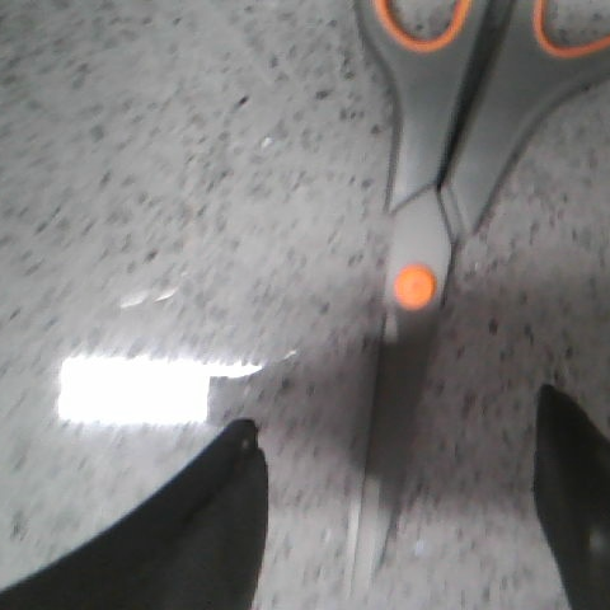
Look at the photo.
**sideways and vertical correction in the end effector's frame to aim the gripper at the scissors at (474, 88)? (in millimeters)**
16 mm right, 63 mm up.

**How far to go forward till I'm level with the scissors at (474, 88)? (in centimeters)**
6 cm.

